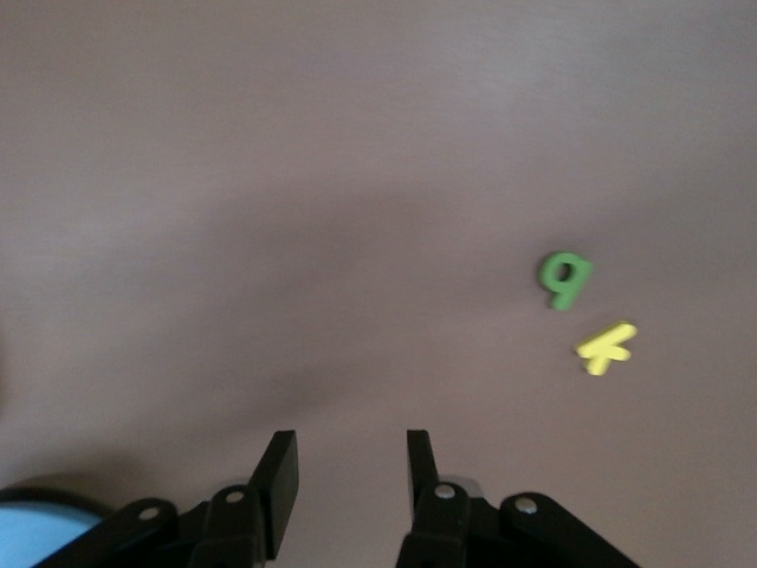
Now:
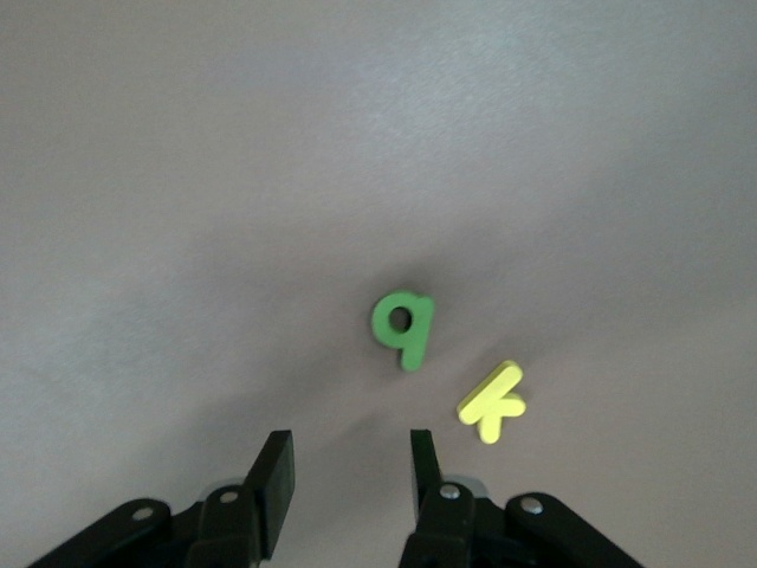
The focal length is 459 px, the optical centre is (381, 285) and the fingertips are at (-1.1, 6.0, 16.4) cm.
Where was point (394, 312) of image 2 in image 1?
[560, 265]
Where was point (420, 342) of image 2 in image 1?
[573, 291]
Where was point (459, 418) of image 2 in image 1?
[576, 352]
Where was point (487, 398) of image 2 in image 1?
[601, 343]
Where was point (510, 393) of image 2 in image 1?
[620, 343]
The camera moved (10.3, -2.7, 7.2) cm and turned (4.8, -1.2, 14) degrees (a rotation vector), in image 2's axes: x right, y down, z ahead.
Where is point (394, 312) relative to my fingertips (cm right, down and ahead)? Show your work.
Match in image 1: (560, 265)
Lens distortion: small
Corrected for the turn = (560, 265) rotated by (-4.8, 1.2, -14) degrees = (565, 259)
Shift in x = 565 - 394 = 171 px
Pixels from centre = 565 - 381 = 184 px
Depth = (focal length * move right - pixels from centre * move ahead) / shift = (459 * 10.3 - 184 * 7.2) / 171 = (4727.7 - 1324.8) / 171 = 3402.9 / 171 = 19.9 cm
Right of the camera = (x - centre x) * depth / focal length = (394 - 381) * 19.9 / 459 = 0.6 cm
Down from the camera = (y - centre y) * depth / focal length = (312 - 285) * 19.9 / 459 = 1.2 cm
From the fingertips = (right, down, depth) - fingertips = (0.6, 1.2, 19.9) - (-1.1, 6.0, 16.4) = (1.7, -4.8, 3.5) cm
Between the fingers? no
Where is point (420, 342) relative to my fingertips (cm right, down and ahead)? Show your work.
Match in image 1: (573, 291)
Lens distortion: small
Corrected for the turn = (573, 291) rotated by (-4.8, 1.2, -14) degrees = (585, 281)
Shift in x = 585 - 420 = 165 px
Pixels from centre = 585 - 381 = 204 px
Depth = (focal length * move right - pixels from centre * move ahead) / shift = (459 * 10.3 - 204 * 7.2) / 165 = (4727.7 - 1468.8) / 165 = 3258.9 / 165 = 19.8 cm
Right of the camera = (x - centre x) * depth / focal length = (420 - 381) * 19.8 / 459 = 1.7 cm
Down from the camera = (y - centre y) * depth / focal length = (342 - 285) * 19.8 / 459 = 2.5 cm
From the fingertips = (right, down, depth) - fingertips = (1.7, 2.5, 19.8) - (-1.1, 6.0, 16.4) = (2.8, -3.5, 3.4) cm
Between the fingers? no
